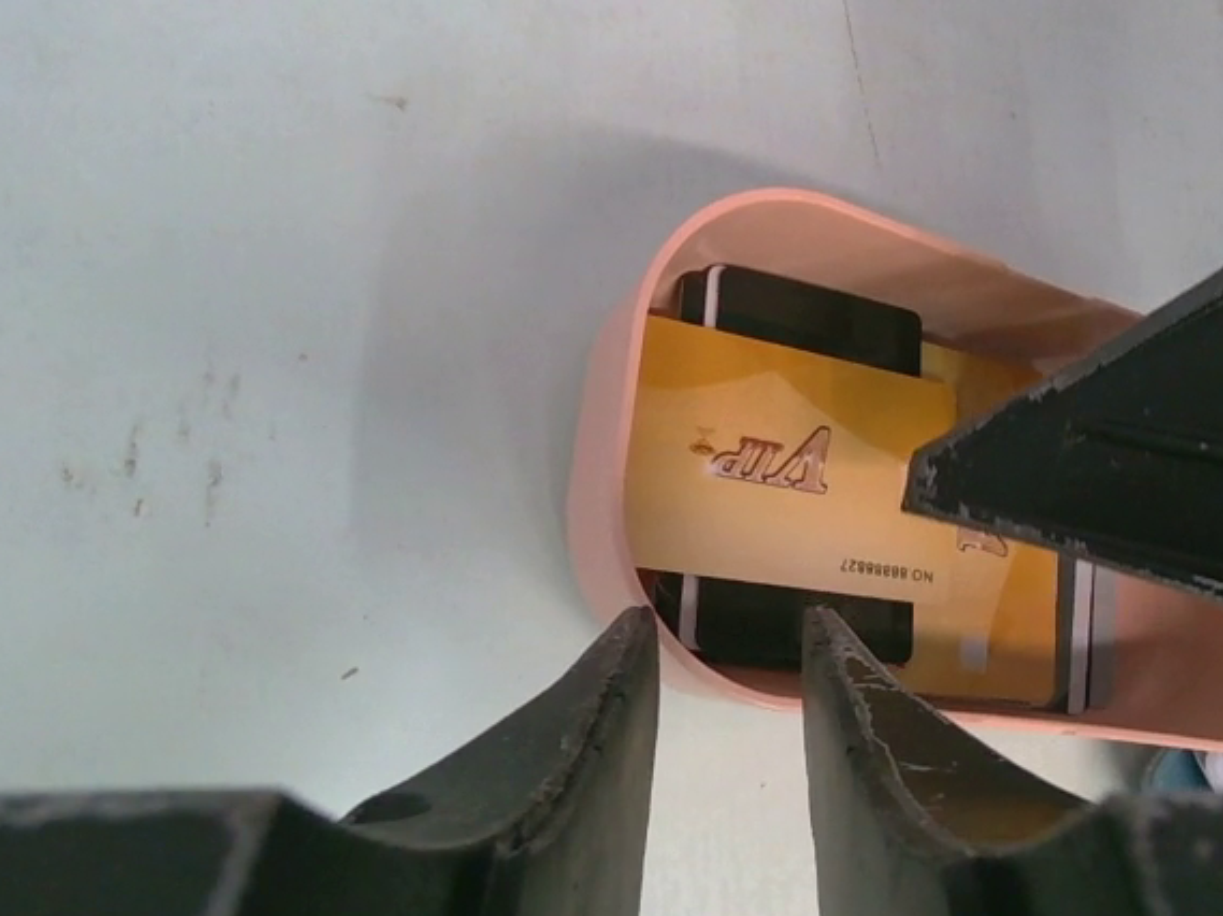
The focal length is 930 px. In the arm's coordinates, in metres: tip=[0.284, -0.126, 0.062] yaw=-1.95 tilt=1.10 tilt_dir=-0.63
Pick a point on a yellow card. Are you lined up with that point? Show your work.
Yellow card: pixel (781, 431)
Going straight down, the gripper lands at: (617, 641)
Offset right in the picture: about 0.032 m
Offset up in the picture: about 0.046 m
Picture right, in the arm's axes = (cos(yaw), sin(yaw)) = (cos(-1.95), sin(-1.95)) = (-0.370, -0.929)
Picture up, in the arm's axes = (-sin(yaw), cos(yaw)) = (0.929, -0.370)
Move = offset right * picture right + offset up * picture up = 0.032 * (-0.370, -0.929) + 0.046 * (0.929, -0.370) = (0.031, -0.047) m
Goal = tip + move = (0.284, -0.126) + (0.031, -0.047) = (0.315, -0.173) m
Length of the move = sqrt(0.031^2 + (-0.047)^2) = 0.056 m
Lined up (within 0.02 m)? 0.056 >= 0.02, so no
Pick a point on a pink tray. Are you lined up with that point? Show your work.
Pink tray: pixel (1211, 667)
Going straight down, the gripper lands at: (617, 641)
Offset right in the picture: about 0.153 m
Offset up in the picture: about -0.007 m
Picture right, in the arm's axes = (cos(yaw), sin(yaw)) = (cos(-1.95), sin(-1.95)) = (-0.370, -0.929)
Picture up, in the arm's axes = (-sin(yaw), cos(yaw)) = (0.929, -0.370)
Move = offset right * picture right + offset up * picture up = 0.153 * (-0.370, -0.929) + (-0.007) * (0.929, -0.370) = (-0.063, -0.140) m
Goal = tip + move = (0.284, -0.126) + (-0.063, -0.140) = (0.221, -0.266) m
Length of the move = sqrt((-0.063)^2 + (-0.140)^2) = 0.154 m
Lined up (within 0.02 m)? 0.154 >= 0.02, so no
